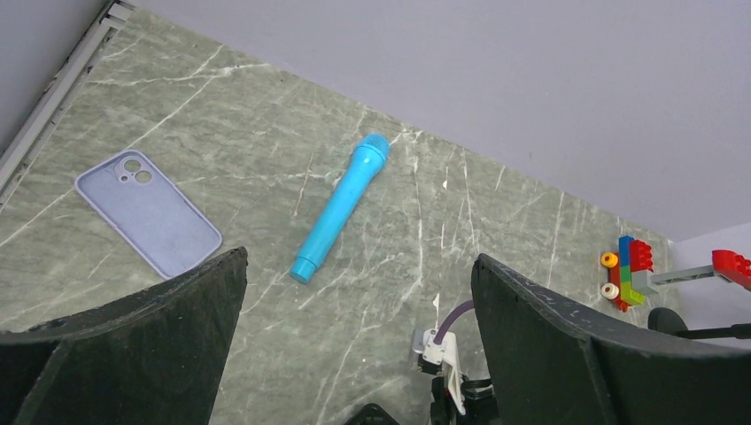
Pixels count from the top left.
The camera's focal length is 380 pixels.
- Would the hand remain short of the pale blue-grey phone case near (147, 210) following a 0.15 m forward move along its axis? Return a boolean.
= True
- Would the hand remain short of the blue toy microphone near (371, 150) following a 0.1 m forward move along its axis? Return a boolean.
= True
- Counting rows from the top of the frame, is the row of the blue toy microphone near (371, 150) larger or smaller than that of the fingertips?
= Smaller
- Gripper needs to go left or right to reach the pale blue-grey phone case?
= left
